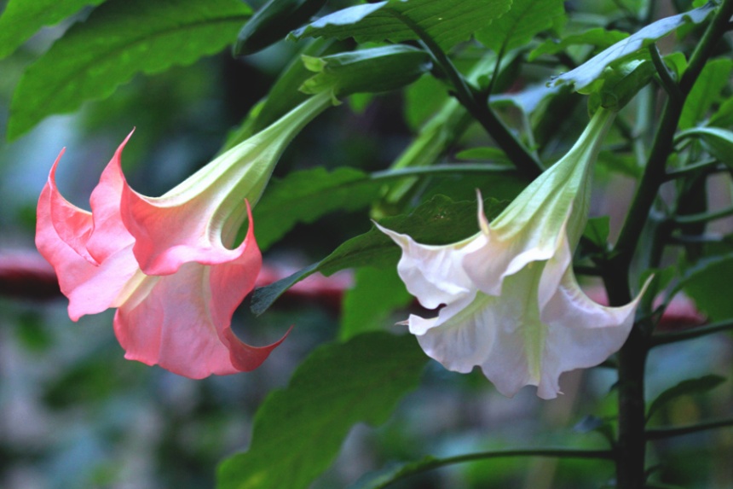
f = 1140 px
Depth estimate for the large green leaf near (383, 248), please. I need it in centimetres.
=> 77.9cm
